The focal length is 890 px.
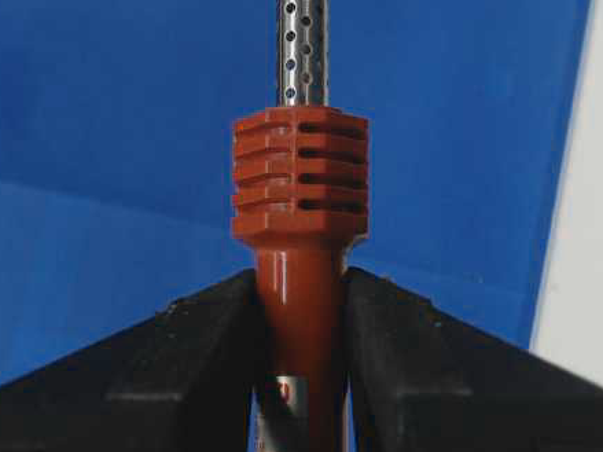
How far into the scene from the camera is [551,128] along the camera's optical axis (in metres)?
0.335

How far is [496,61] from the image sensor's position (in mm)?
340

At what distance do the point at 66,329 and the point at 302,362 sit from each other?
0.195 m

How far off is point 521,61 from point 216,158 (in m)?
0.121

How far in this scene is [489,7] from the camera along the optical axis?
34.4cm

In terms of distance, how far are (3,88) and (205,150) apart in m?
0.082

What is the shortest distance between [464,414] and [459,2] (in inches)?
11.31

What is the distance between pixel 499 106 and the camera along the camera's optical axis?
1.105ft

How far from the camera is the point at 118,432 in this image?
0.079 m

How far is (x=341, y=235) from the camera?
0.150 metres

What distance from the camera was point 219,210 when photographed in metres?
0.330

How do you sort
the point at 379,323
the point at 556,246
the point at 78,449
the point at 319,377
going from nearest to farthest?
1. the point at 78,449
2. the point at 379,323
3. the point at 319,377
4. the point at 556,246

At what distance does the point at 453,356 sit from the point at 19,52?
287mm

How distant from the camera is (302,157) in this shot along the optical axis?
0.151 metres

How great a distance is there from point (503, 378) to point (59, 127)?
27.6cm

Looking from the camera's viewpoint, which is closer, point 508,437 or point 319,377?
point 508,437

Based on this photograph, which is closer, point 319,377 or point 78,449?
point 78,449

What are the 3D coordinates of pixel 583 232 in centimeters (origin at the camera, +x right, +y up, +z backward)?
(10.2, -0.3, -32.4)

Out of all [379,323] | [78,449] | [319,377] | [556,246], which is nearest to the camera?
[78,449]

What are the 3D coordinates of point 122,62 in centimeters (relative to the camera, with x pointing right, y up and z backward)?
(-6.8, 6.2, -34.2)

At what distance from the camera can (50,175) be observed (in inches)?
13.15

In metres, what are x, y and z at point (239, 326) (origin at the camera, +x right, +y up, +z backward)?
(-0.009, -0.014, -0.128)
